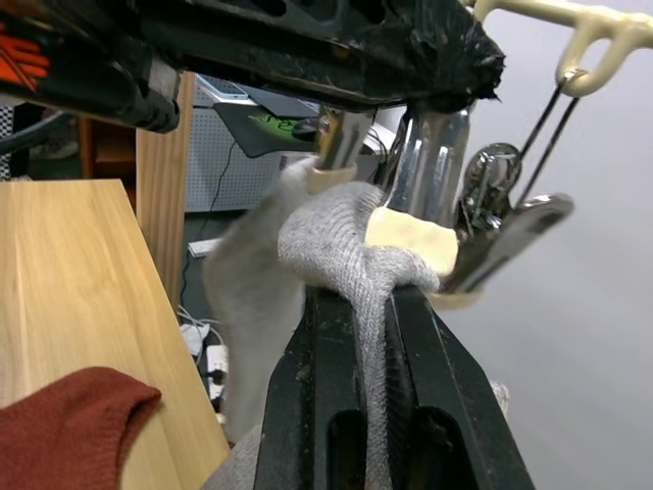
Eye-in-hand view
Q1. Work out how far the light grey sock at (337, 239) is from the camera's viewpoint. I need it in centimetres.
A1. Estimated at 8.4 centimetres.

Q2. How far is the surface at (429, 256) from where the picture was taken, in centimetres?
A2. Approximately 9.0 centimetres.

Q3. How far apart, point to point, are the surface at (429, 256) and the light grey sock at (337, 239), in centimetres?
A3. That's roughly 2.2 centimetres.

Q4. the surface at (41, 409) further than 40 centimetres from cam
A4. Nope

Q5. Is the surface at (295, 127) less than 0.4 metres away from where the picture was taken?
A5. Nope

